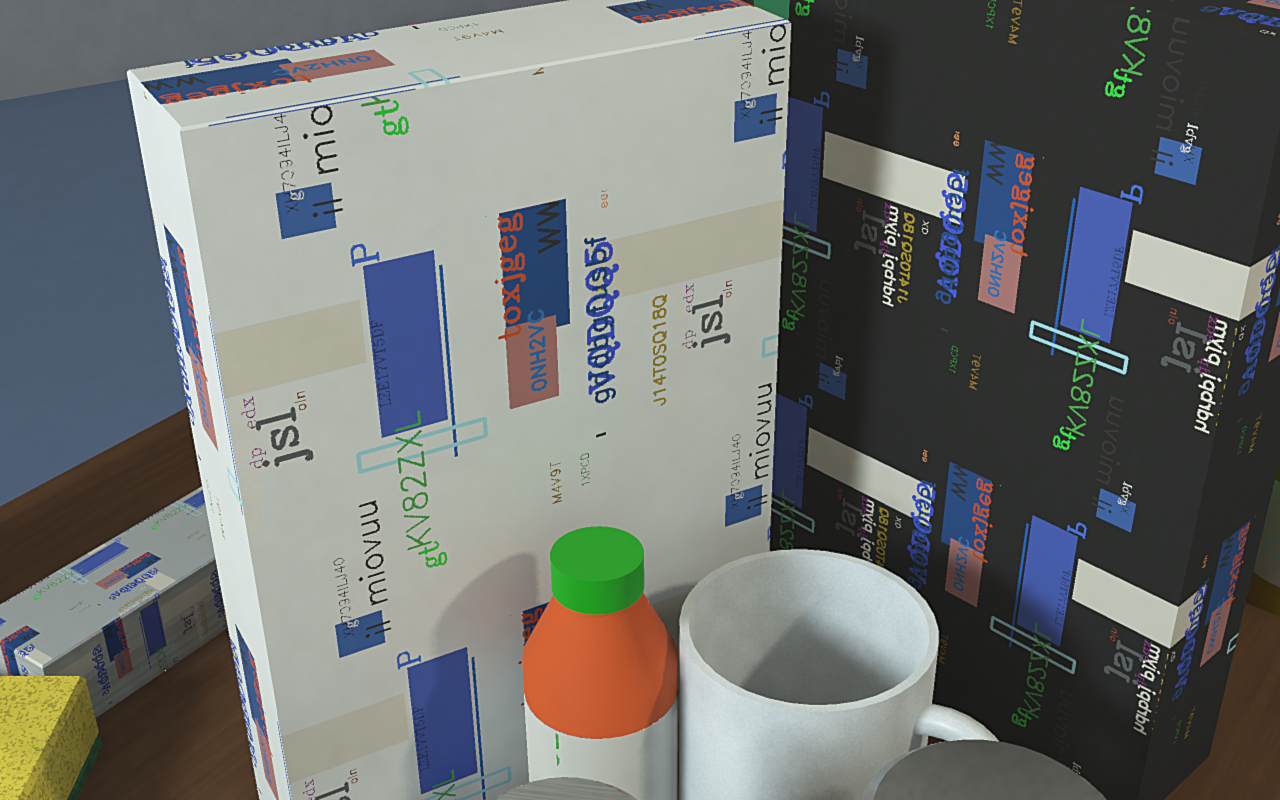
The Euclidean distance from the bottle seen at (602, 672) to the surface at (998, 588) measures 16.8 cm.
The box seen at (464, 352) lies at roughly 46.4 cm from the camera.
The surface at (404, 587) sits 49.2 cm from the camera.
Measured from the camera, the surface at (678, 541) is 54.5 cm away.
